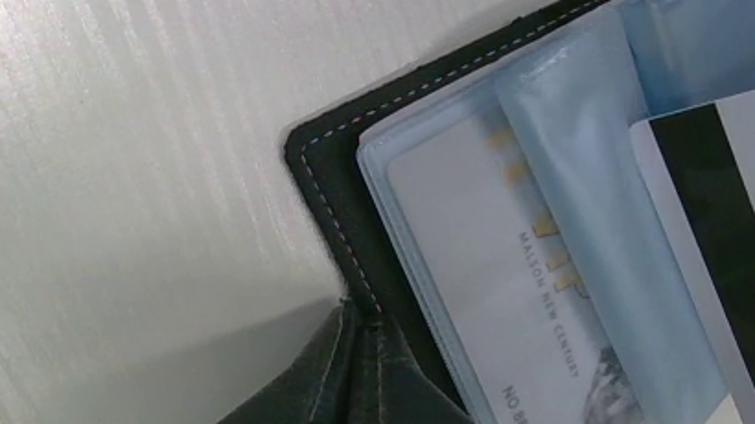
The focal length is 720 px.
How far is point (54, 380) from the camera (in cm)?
13.6
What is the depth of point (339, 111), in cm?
13.9
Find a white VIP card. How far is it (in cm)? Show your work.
Location: (477, 242)
Endpoints: (427, 316), (567, 253)
Size in the image = √((567 - 427)² + (316 - 253)²) = 154 px
Physical size ≈ 3.3 cm
Distance = focal length · physical size / size in the image = 720 · 3.3 / 154 = 15.4 cm
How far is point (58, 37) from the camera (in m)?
0.121
